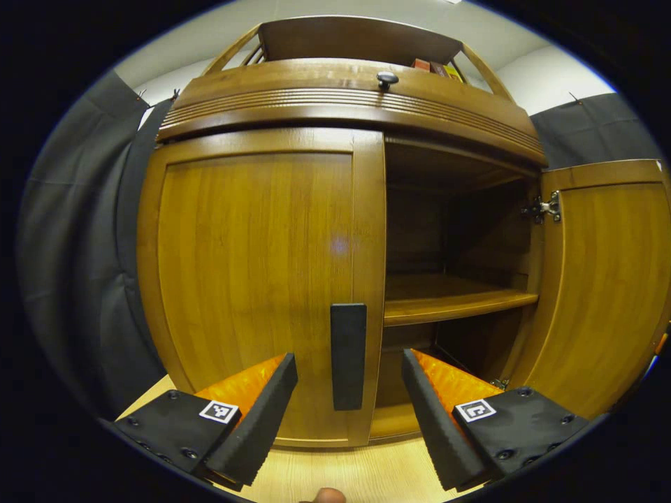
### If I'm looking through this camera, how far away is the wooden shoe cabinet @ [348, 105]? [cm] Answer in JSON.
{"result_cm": 18.4}

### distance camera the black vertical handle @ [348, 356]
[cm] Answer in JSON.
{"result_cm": 17.8}

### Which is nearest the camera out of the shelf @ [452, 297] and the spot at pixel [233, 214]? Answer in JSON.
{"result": "spot at pixel [233, 214]"}

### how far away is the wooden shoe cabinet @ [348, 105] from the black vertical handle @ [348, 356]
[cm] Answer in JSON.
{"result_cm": 27.7}

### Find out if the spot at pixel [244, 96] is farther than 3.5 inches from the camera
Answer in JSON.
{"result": true}

